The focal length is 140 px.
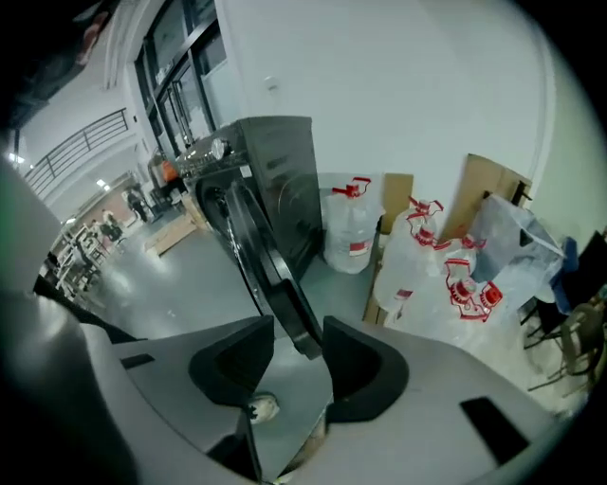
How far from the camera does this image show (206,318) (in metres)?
0.74

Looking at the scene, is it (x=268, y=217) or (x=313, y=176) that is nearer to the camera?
(x=268, y=217)

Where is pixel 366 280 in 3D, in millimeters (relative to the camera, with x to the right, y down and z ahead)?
(381, 207, 778)

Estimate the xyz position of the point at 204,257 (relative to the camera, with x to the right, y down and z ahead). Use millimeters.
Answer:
(-899, 109, 1183)

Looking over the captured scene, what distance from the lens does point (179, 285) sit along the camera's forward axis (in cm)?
96.6

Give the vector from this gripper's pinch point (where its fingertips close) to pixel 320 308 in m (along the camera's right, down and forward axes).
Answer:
(0.108, 0.281, 0.612)

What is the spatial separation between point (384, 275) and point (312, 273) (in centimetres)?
41.6

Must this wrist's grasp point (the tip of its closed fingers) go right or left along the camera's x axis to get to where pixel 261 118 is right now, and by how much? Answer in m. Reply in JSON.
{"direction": "left", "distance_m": 0.111}

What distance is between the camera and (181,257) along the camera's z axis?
124.8cm

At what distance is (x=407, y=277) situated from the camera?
1.672ft

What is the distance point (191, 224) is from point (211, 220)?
1.51 metres

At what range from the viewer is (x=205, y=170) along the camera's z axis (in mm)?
437

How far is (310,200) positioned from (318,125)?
0.60m

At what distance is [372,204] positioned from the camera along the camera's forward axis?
0.60 metres

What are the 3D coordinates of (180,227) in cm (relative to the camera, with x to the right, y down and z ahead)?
(-185.5, -27.3, 181.7)

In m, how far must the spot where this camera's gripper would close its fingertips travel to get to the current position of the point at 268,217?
0.42

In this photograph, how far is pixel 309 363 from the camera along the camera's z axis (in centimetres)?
54.2

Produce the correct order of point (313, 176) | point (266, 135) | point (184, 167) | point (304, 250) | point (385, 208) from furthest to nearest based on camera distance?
point (385, 208) > point (304, 250) > point (313, 176) > point (184, 167) > point (266, 135)

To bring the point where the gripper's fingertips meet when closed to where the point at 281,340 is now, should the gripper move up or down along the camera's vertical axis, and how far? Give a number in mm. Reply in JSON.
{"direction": "down", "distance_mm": 424}

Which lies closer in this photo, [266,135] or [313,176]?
[266,135]

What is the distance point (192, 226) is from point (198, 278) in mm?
1138

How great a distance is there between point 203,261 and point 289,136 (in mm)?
1207

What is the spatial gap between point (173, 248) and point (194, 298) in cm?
103.9

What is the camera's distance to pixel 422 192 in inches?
30.53

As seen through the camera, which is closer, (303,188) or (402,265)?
(402,265)

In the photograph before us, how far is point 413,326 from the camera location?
16.06 inches

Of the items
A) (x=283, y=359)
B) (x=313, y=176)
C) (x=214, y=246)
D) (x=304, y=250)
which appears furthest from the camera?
(x=214, y=246)
